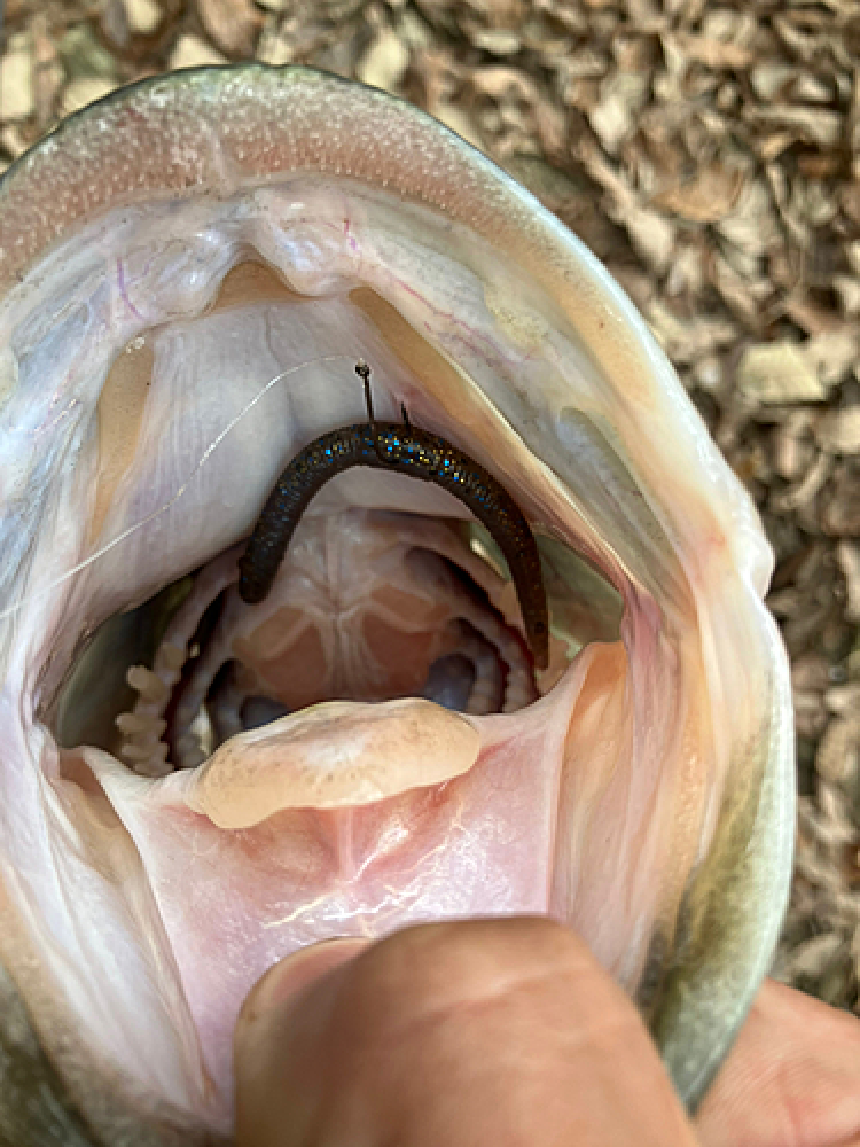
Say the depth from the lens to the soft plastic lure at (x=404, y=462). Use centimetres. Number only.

31.7

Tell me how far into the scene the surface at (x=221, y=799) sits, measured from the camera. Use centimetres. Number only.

28.4

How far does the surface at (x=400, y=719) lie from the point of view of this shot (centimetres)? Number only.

28.7

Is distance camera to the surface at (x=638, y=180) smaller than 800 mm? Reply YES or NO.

YES

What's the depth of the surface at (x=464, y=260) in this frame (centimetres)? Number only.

26.8

